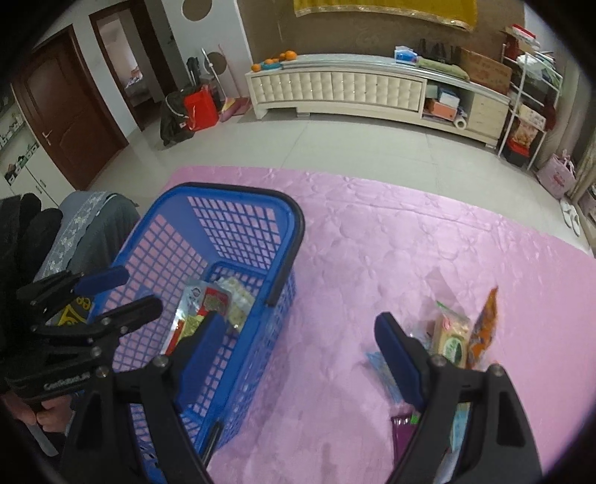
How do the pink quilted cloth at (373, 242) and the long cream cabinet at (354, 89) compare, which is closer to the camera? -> Comparing how far the pink quilted cloth at (373, 242) and the long cream cabinet at (354, 89) are from the camera, the nearer is the pink quilted cloth.
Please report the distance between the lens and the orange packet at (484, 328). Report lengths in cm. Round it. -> The camera is separated from the orange packet at (484, 328) by 15 cm.
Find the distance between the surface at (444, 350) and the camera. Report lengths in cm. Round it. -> From where the picture was taken, the surface at (444, 350) is about 18 cm away.
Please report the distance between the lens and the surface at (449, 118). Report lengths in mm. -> In camera coordinates, the surface at (449, 118) has a depth of 981 mm.
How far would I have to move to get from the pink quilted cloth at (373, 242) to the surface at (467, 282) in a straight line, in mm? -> The distance from the pink quilted cloth at (373, 242) to the surface at (467, 282) is 145 mm.
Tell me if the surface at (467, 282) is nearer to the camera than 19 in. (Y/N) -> Y
